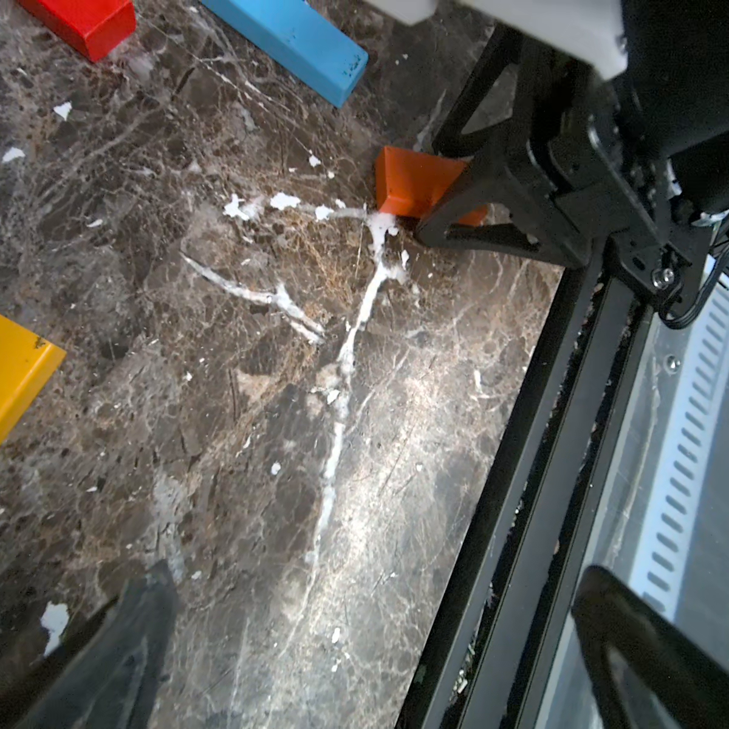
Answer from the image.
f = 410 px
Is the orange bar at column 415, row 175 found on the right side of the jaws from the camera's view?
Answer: Yes
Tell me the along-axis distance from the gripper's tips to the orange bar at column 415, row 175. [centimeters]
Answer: About 17.0 cm
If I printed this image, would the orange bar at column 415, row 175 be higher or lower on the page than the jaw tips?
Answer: Higher
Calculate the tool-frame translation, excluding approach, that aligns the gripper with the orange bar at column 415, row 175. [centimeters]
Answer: Right 2.6 cm / up 6.9 cm
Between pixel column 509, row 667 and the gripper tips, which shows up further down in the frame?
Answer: Pixel column 509, row 667
